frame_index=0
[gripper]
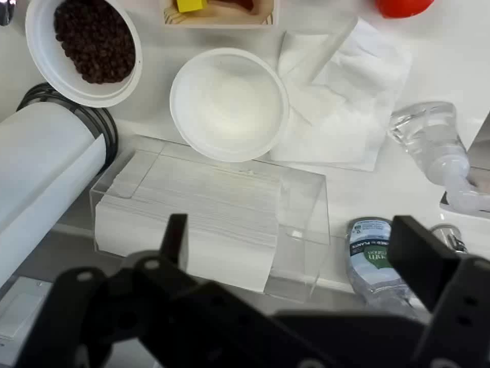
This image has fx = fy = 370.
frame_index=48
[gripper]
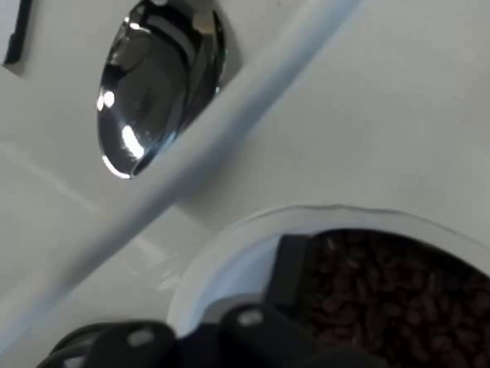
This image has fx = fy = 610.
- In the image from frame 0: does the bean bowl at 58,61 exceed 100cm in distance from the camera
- No.
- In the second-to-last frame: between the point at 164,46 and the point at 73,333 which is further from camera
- The point at 164,46.
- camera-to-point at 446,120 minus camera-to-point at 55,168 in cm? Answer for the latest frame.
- Approximately -10.2cm.
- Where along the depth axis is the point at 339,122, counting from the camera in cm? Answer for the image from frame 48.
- Approximately 22.0cm.
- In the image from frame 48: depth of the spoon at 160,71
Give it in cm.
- Approximately 22.9cm.
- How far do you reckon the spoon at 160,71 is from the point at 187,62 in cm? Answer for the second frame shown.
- Approximately 1.1cm.
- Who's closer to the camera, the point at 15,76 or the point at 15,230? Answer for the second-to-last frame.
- The point at 15,230.
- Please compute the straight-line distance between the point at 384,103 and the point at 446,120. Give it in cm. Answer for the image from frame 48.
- Approximately 2.3cm.
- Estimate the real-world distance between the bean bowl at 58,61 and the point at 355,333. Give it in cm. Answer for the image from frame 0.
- Approximately 53.2cm.
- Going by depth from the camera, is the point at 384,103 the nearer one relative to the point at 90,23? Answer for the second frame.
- Yes.
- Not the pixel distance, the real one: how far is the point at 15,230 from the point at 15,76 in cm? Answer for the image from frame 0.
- Approximately 29.5cm.
